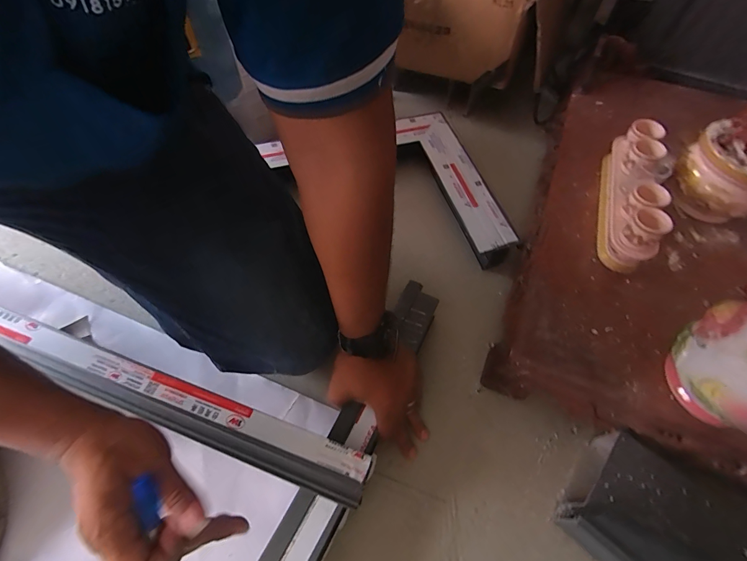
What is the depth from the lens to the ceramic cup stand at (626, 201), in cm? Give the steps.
Opposite edges: (633, 121), (632, 271)
Actual size across the line of sight ≈ 20.8 cm
Size in the image = √((633 - 632)² + (271 - 121)²) = 150 px
Focal length ≈ 360 px
Depth = focal length × actual size / size in the image = 360 × 20.8 / 150 = 49.9 cm
